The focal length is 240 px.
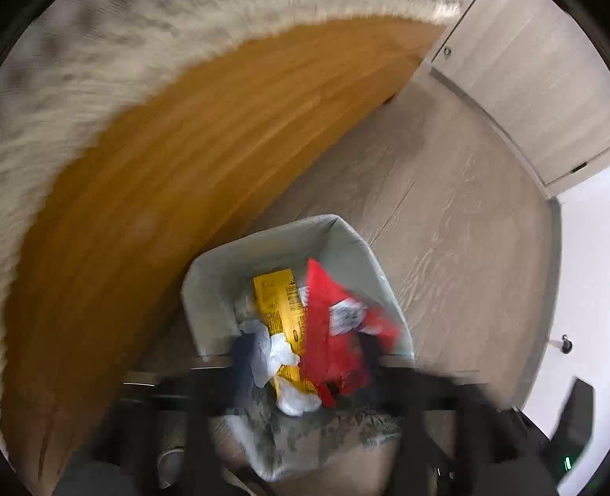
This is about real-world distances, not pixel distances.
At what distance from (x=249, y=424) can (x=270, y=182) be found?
28.3cm

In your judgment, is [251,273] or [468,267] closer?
[251,273]

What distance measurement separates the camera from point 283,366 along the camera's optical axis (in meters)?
0.334

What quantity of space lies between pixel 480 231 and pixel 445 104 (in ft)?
1.694

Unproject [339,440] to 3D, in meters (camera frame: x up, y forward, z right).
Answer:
(-0.232, 0.223, 0.042)

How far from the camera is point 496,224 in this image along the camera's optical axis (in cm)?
56.7

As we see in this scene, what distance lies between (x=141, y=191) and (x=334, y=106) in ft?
0.809

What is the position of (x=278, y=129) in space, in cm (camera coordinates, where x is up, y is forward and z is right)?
(10.2, 18.9, -2.3)

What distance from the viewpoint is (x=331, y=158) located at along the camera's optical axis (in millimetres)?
492

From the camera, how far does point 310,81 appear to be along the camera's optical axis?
159 mm

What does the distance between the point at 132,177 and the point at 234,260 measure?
17.9cm

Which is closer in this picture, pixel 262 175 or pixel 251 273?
pixel 262 175

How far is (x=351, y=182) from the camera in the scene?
48.7cm

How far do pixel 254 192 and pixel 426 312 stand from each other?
416mm

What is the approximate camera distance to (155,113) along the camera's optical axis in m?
0.069

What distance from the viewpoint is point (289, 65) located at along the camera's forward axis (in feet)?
0.385

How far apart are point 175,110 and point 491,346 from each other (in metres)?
0.746

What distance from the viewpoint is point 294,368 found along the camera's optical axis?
1.098ft

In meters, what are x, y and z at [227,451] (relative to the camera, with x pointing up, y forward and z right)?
(-0.375, 0.312, -0.145)

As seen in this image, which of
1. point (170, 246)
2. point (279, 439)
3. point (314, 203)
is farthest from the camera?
point (314, 203)

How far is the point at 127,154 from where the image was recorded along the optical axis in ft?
0.237

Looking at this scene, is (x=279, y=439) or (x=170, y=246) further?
(x=279, y=439)

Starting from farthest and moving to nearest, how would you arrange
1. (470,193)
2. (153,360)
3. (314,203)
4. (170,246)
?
(470,193), (314,203), (153,360), (170,246)
